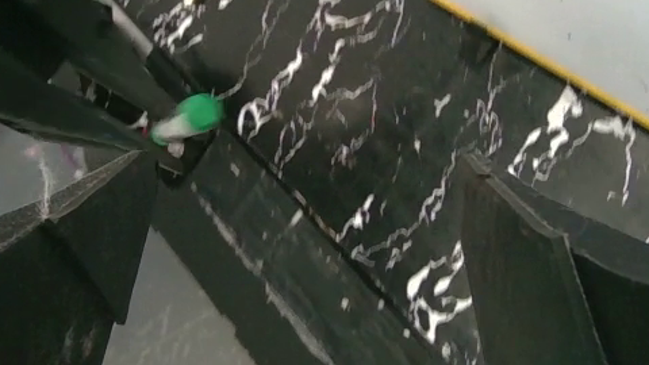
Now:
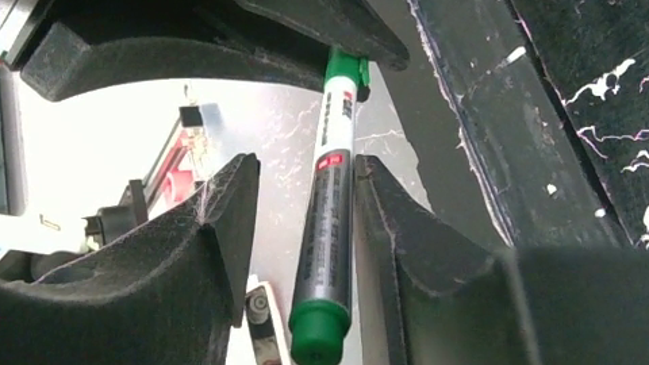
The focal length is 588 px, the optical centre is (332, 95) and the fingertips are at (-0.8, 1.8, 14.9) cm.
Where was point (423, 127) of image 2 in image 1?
[234, 297]
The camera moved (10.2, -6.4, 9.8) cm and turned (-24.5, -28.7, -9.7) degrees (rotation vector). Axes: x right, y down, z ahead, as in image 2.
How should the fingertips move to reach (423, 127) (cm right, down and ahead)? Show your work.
In image 1: (234, 297)
Lens distortion: small
Without the rotation = (234, 297) rotated by (24.5, 28.7, 9.7) degrees = (527, 43)
Shift in x = 527 - 423 = 104 px
Pixels from centre = 527 - 332 = 195 px
Depth = (focal length * move right - pixels from centre * move ahead) / shift = (588 * 10.2 - 195 * 9.8) / 104 = (5997.6 - 1911) / 104 = 4086.6 / 104 = 39.3 cm
Right of the camera = (x - centre x) * depth / focal length = (423 - 332) * 39.3 / 588 = 6.1 cm
Down from the camera = (y - centre y) * depth / focal length = (127 - 95) * 39.3 / 588 = 2.1 cm
From the fingertips = (right, down, depth) - fingertips = (6.1, 2.1, 39.3) - (-0.8, 1.8, 14.9) = (6.9, 0.3, 24.4) cm
Would closing now pinch that exact spot? no
